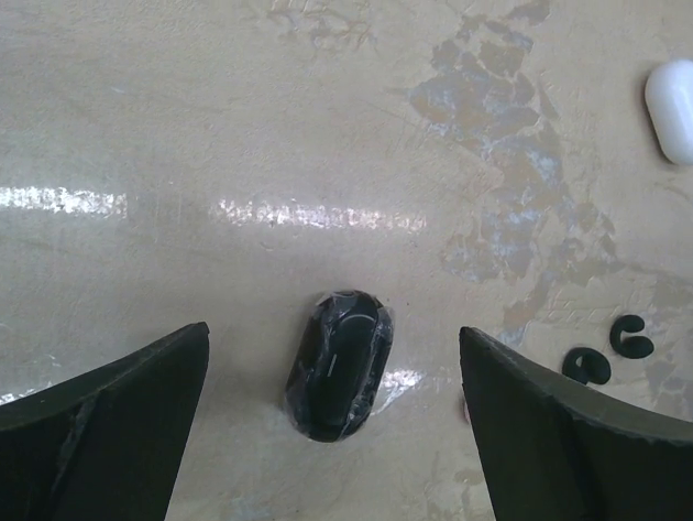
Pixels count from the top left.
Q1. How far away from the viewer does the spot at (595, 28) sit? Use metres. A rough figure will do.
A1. 0.26

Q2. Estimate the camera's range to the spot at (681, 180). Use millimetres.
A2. 284

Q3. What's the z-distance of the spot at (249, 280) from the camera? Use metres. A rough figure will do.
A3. 0.19

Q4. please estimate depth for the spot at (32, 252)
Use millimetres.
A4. 165

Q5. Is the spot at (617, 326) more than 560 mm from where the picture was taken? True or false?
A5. False

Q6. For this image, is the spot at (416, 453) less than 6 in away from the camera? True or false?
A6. False

